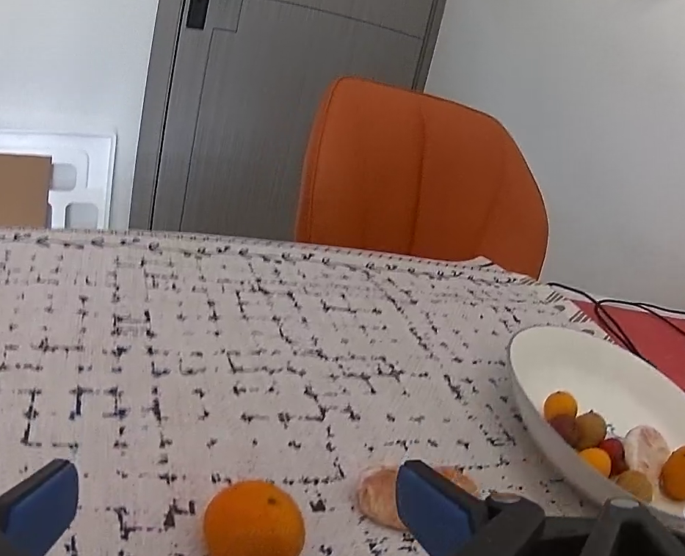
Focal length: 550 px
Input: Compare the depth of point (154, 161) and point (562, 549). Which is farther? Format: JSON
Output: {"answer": "point (154, 161)"}
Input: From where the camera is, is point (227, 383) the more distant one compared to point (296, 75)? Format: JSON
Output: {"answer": false}
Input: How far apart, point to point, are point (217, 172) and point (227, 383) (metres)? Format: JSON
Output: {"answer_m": 1.47}
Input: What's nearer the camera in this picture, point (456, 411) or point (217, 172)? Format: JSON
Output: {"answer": "point (456, 411)"}
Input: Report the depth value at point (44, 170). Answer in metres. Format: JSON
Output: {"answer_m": 1.41}
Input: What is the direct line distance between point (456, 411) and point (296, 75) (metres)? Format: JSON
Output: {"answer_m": 1.49}
